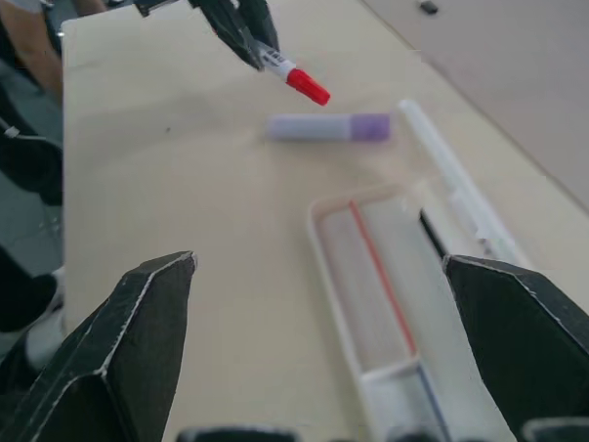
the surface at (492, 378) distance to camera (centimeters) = 8.2
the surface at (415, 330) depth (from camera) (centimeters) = 24.8
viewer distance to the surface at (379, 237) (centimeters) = 29.0
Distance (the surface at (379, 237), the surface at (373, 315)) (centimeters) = 6.2
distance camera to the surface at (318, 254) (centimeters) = 28.7
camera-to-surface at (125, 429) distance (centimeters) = 6.1
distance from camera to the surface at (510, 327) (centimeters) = 7.5
